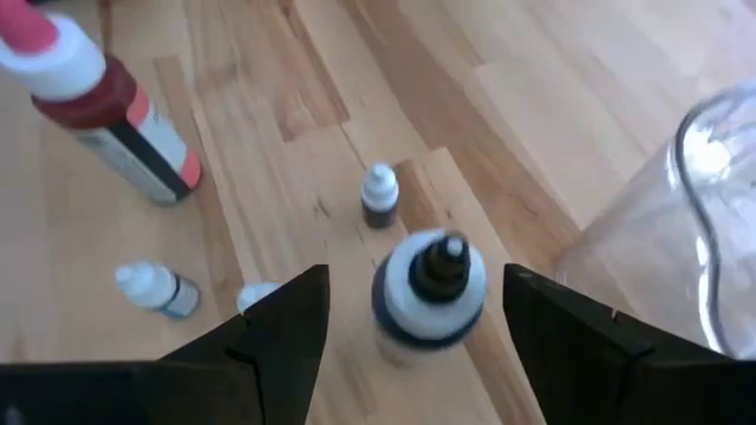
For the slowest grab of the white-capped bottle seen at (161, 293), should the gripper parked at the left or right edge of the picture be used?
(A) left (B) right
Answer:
(B) right
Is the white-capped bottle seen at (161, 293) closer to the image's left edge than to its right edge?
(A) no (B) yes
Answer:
(B) yes
